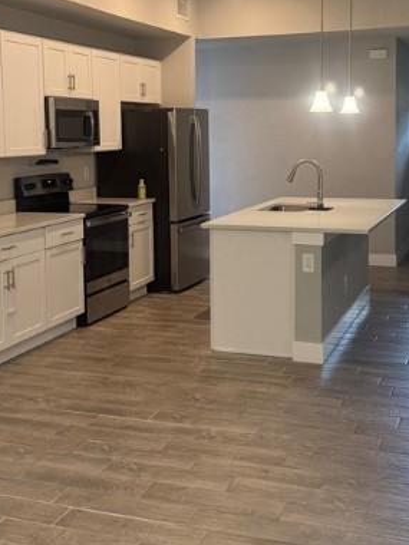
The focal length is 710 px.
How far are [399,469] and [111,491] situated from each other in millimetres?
1245

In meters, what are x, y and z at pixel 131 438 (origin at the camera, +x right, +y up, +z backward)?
(-0.36, -0.80, -3.60)

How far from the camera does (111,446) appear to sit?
3512mm

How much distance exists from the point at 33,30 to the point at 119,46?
144cm

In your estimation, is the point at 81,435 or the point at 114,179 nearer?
the point at 81,435

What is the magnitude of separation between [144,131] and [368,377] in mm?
3251

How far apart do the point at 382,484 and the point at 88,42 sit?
4799 mm

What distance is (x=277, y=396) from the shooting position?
4.10m

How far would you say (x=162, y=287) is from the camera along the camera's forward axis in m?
6.75

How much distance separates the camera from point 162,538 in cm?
274

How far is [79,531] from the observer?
110 inches

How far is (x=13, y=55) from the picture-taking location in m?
4.79

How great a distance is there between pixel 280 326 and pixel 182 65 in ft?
11.5

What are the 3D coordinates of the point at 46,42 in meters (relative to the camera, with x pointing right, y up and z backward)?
(-1.17, 1.71, -5.17)

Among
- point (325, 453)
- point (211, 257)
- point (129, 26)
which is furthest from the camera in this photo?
point (129, 26)

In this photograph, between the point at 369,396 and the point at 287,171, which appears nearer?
the point at 369,396

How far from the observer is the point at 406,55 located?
8.05 metres

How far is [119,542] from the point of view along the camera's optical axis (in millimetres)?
2719

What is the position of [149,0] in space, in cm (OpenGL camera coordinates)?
(-49, 243, -617)

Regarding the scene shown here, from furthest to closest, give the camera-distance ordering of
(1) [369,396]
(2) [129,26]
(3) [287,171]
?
(3) [287,171], (2) [129,26], (1) [369,396]

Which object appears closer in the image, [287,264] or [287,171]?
[287,264]

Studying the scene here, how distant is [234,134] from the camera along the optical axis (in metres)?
8.32

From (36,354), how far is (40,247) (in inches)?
28.6
